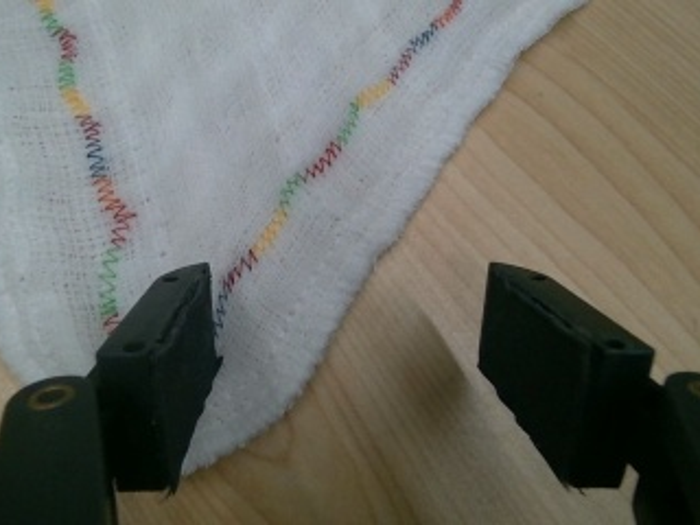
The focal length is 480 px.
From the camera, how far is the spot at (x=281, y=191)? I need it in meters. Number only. 0.123
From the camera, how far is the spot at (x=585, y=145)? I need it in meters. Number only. 0.146
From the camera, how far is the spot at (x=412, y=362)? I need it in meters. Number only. 0.114
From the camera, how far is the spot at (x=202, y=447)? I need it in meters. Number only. 0.099
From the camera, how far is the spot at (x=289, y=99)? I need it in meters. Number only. 0.133
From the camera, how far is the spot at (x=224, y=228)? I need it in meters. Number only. 0.117
